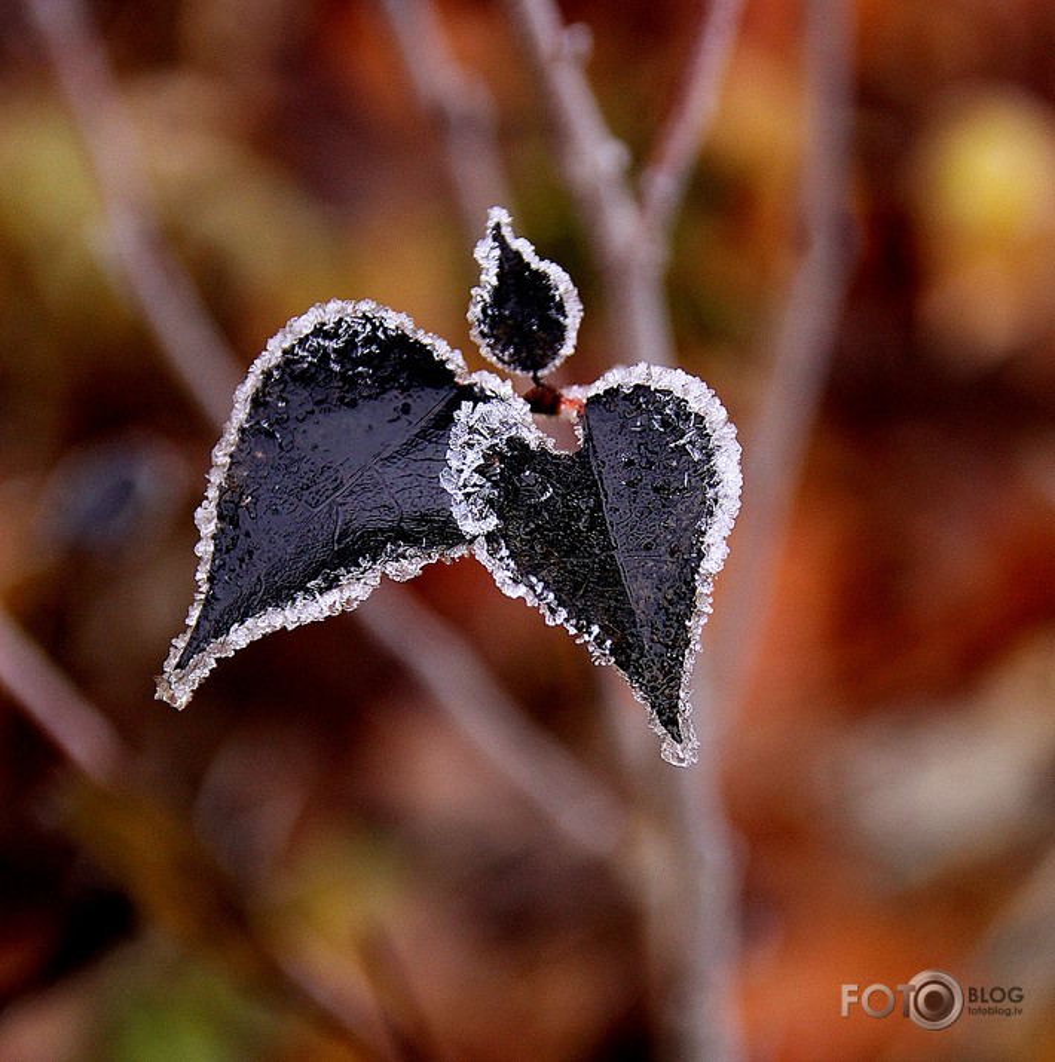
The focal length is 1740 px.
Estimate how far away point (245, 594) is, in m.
0.17
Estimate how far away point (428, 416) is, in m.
0.18
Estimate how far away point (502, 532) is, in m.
0.17
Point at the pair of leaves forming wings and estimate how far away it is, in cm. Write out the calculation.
Pixel: (465, 484)
Edge pixels: (216, 467), (737, 502)
Apparent size = √((737 - 216)² + (502 - 467)²) = 522 px
Real size ≈ 5.3 cm
Depth = focal length · real size / apparent size = 1740 · 5.3 / 522 = 17.7 cm
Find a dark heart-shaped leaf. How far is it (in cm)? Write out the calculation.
Pixel: (324, 480)
Edge pixels: (182, 706), (416, 328)
Apparent size = √((416 - 182)² + (706 - 328)²) = 445 px
Real size ≈ 4.5 cm
Depth = focal length · real size / apparent size = 1740 · 4.5 / 445 = 17.6 cm
